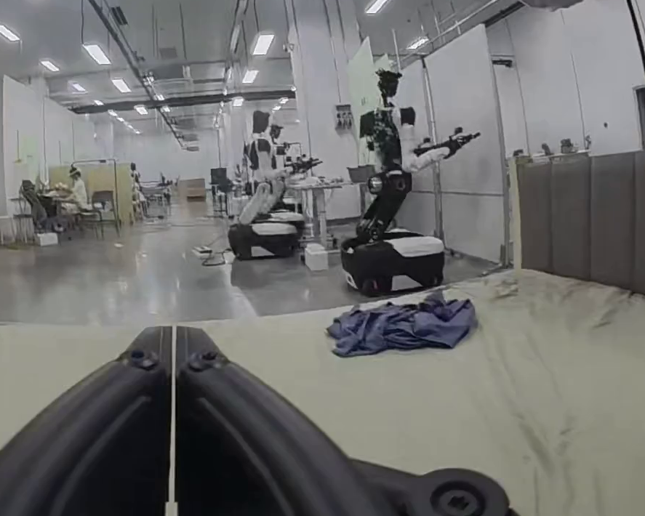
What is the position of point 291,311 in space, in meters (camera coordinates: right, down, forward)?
(-0.187, 0.347, 2.721)

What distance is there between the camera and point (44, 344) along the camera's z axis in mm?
834

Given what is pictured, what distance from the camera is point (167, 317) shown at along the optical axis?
8.565ft

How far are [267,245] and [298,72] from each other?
3.365 m

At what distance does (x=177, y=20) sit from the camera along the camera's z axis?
22.735 ft

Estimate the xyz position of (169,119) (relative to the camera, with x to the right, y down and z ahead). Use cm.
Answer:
(-274.1, -251.8, 685.7)

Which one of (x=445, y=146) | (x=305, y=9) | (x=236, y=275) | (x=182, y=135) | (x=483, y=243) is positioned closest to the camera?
(x=445, y=146)

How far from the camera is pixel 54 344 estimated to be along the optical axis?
0.847 m

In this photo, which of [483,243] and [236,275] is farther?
[236,275]

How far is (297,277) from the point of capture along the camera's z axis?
356.9 centimetres

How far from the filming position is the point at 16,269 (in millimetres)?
3681

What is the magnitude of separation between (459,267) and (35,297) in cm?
346.6

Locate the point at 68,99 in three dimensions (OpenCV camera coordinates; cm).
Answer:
(-469.2, -289.5, 626.3)

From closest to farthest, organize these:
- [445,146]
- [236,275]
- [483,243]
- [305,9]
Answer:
[445,146], [483,243], [236,275], [305,9]

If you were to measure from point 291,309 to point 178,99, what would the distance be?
19.121 ft

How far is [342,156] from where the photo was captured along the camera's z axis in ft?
20.898

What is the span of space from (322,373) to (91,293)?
2.904 metres

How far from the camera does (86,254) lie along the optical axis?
15.464 ft

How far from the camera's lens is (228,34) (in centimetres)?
731.0

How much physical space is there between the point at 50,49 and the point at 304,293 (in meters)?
6.920

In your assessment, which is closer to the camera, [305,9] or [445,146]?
[445,146]

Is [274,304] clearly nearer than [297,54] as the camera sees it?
Yes

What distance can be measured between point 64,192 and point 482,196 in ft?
19.440
